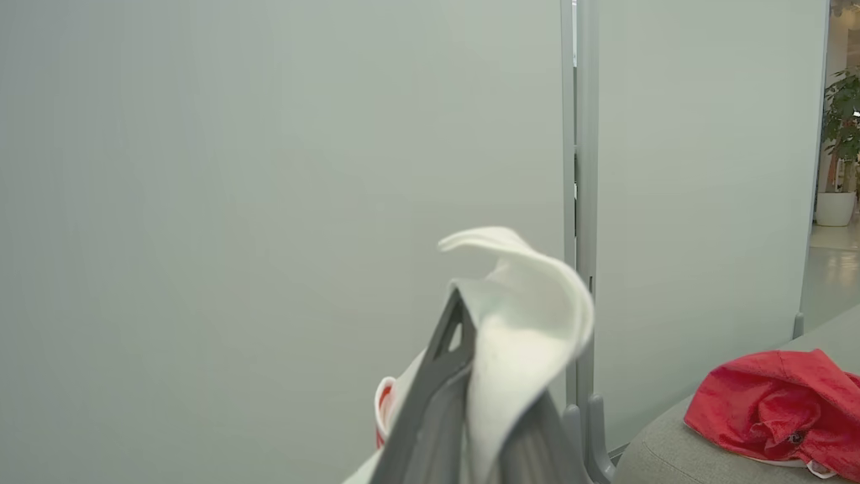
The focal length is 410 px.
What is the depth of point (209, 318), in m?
0.485
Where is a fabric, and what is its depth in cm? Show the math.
Location: (780, 408)
Opposite edges: (791, 458), (820, 350)
Size in pixels = sqrt((820 - 791)^2 + (458 - 350)^2) = 112 px
Real size ≈ 12.5 cm
Distance = focal length * real size / size in pixels = 410 * 12.5 / 112 = 45.8 cm
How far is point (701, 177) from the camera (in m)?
0.930
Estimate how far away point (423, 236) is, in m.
0.608
